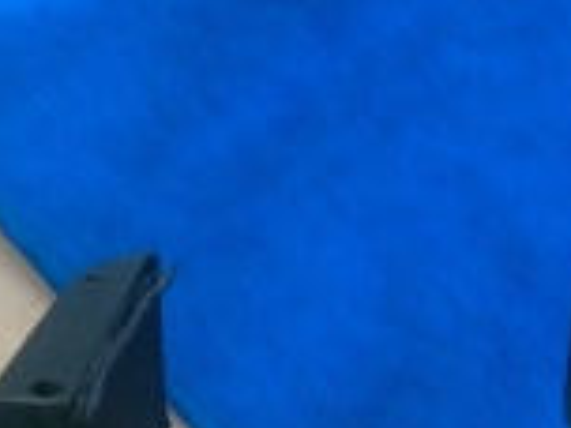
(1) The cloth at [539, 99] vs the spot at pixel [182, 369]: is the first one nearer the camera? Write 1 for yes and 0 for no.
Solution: 0
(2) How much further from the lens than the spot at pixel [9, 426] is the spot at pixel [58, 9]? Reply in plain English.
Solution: 15.5 centimeters more distance.
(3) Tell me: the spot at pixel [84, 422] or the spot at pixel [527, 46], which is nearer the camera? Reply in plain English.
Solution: The spot at pixel [84, 422] is nearer.
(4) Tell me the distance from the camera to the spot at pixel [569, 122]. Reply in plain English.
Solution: Depth: 20.5 centimeters.
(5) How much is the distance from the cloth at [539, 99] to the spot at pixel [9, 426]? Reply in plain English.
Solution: Best guess: 17.2 centimeters.
